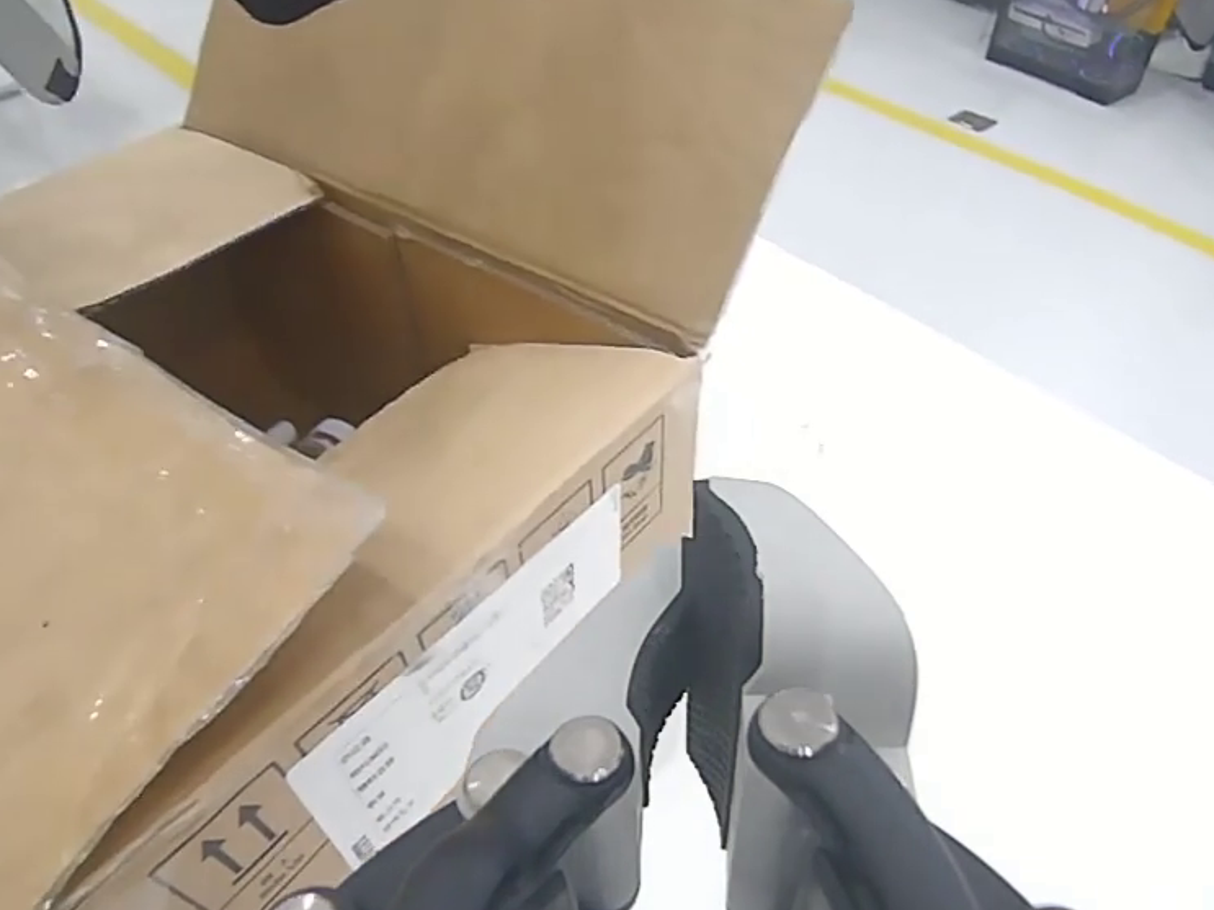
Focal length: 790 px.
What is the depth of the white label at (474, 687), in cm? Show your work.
True span ≈ 12.2 cm
Endpoints: (320, 826), (620, 558)
Span in pixels = √((620 − 320)² + (826 − 558)²) = 402 px
Distance = focal length × true span / span in pixels = 790 × 12.2 / 402 = 24.0 cm
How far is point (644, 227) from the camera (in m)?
0.266
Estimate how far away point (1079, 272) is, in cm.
176.8
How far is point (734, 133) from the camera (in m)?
0.248
